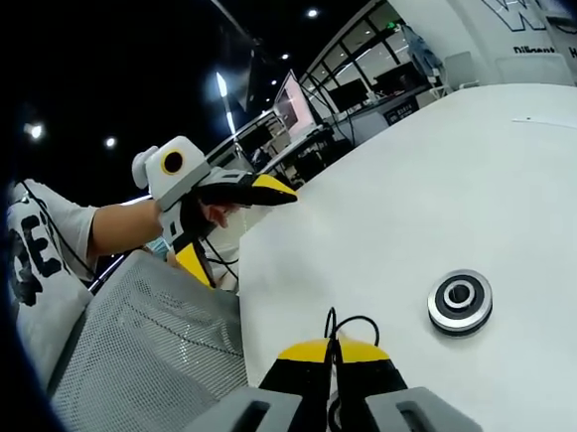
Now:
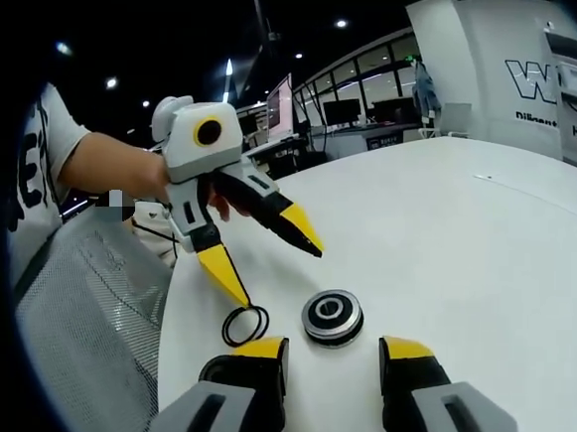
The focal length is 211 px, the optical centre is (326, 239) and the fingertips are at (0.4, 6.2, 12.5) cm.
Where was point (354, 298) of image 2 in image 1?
[482, 279]
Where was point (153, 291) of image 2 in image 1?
[220, 322]
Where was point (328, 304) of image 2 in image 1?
[456, 289]
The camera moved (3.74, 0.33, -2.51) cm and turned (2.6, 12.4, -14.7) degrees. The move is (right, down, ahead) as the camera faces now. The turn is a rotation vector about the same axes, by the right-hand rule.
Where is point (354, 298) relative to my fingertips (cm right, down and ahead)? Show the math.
In image 1: (482, 279)
Lens distortion: too large to triangulate
Estimated depth ≈ 14.3 cm
Right of the camera = (x - centre x) · depth / focal length = (354 - 326) · 14.3 / 211 = 1.9 cm
Down from the camera = (y - centre y) · depth / focal length = (298 - 239) · 14.3 / 211 = 4.0 cm
Offset = (right, down, depth) - fingertips = (1.9, 4.0, 14.3) - (0.4, 6.2, 12.5) = (1.5, -2.2, 1.8) cm
Between the fingers? no
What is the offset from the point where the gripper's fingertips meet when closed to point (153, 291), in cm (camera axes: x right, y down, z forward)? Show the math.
In image 1: (220, 322)
Lens distortion: too large to triangulate
Estimated depth ≈ 21.9 cm
Right of the camera ≈ -24.8 cm
Down from the camera ≈ 7.4 cm
Offset = (right, down, depth) - fingertips = (-24.8, 7.4, 21.9) - (0.4, 6.2, 12.5) = (-25.2, 1.2, 9.4) cm
Between the fingers? no
